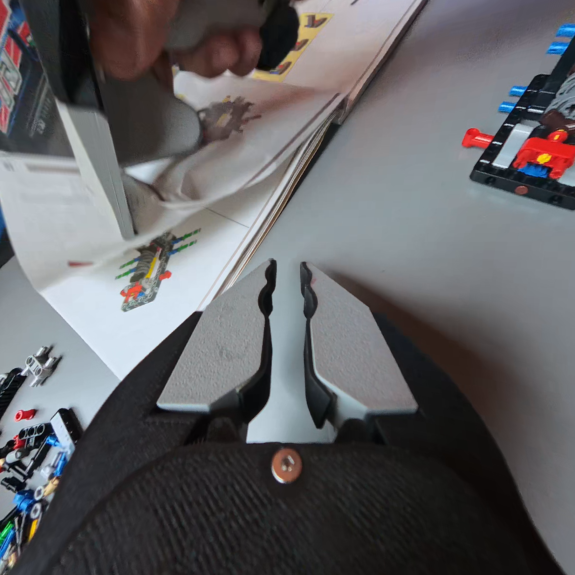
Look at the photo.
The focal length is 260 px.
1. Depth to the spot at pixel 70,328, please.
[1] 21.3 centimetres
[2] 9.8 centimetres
[1]
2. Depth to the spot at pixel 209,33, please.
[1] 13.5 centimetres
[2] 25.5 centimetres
[1]
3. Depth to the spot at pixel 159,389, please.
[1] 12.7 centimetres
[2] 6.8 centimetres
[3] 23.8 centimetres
[2]
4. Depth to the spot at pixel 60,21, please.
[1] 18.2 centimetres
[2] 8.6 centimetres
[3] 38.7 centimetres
[2]
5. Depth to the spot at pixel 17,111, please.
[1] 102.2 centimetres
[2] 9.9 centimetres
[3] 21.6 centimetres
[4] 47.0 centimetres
[3]
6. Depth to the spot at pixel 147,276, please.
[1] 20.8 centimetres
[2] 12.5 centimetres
[1]
